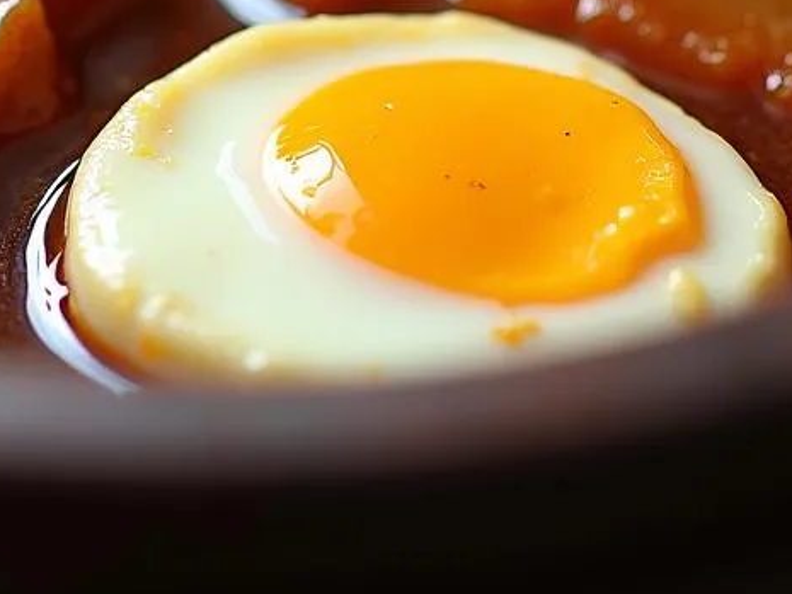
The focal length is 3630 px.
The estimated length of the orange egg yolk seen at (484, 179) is 0.039 m.
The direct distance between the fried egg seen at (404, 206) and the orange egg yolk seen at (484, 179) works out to 0.009 m.
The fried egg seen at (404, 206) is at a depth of 0.323 m.
